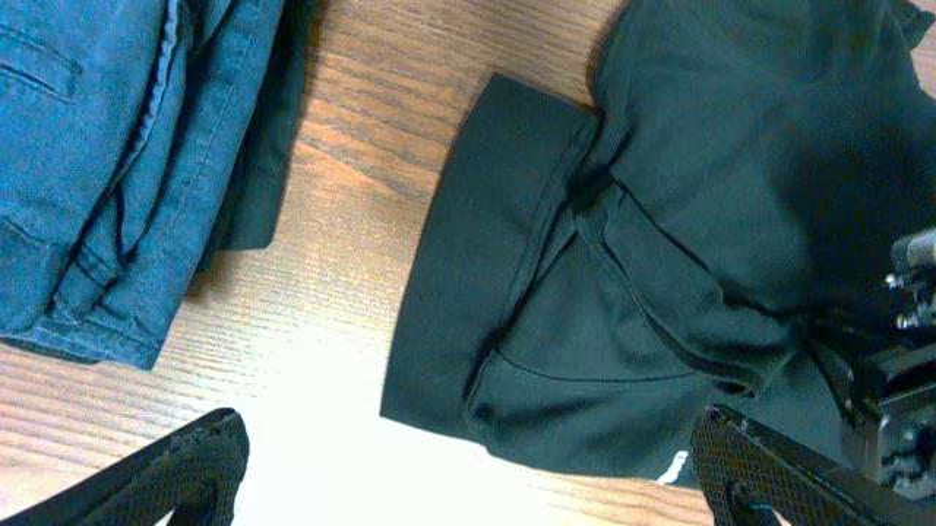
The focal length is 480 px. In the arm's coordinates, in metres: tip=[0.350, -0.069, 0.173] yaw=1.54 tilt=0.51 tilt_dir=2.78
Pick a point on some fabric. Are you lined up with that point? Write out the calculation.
Fabric: at (648, 233)
Where the gripper would land: (415, 329)
Error right in the picture ≈ 0.140 m
Error up in the picture ≈ 0.059 m
Picture right, in the arm's axes = (cos(yaw), sin(yaw)) = (cos(1.54), sin(1.54)) = (0.031, 1.000)
Picture up, in the arm's axes = (-sin(yaw), cos(yaw)) = (-1.000, 0.031)
Move = error right × picture right + error up × picture up = 0.140 × (0.031, 1.000) + 0.059 × (-1.000, 0.031) = (-0.055, 0.142) m
New position = tip + move = (0.350, -0.069) + (-0.055, 0.142) = (0.295, 0.073) m
Distance to move = √((-0.055)² + 0.142²) = 0.152 m
Lined up (within 0.02 m)? 0.152 ≥ 0.02, so no
